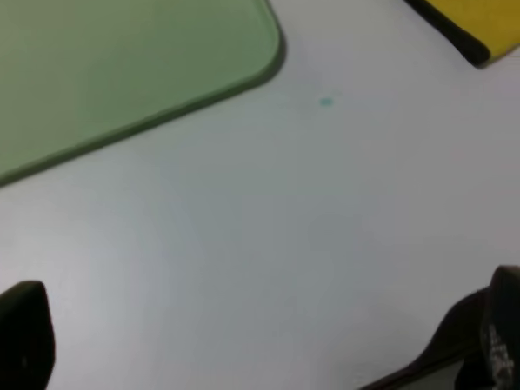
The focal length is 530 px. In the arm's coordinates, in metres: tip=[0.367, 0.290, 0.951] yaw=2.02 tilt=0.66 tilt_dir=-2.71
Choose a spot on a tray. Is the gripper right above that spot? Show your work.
Tray: at (95, 60)
Where the gripper would land: (246, 318)
Offset right in the image ≈ -0.110 m
Offset up in the image ≈ 0.188 m
Image right, in the arm's axes = (cos(yaw), sin(yaw)) = (cos(2.02), sin(2.02)) = (-0.434, 0.901)
Image up, in the arm's axes = (-sin(yaw), cos(yaw)) = (-0.901, -0.434)
Move = offset right × image right + offset up × image up = -0.110 × (-0.434, 0.901) + 0.188 × (-0.901, -0.434) = (-0.122, -0.181) m
Goal = tip + move = (0.367, 0.290) + (-0.122, -0.181) = (0.245, 0.109) m
Distance to move = √((-0.122)² + (-0.181)²) = 0.218 m
Lined up (within 0.02 m)? 0.218 ≥ 0.02, so no
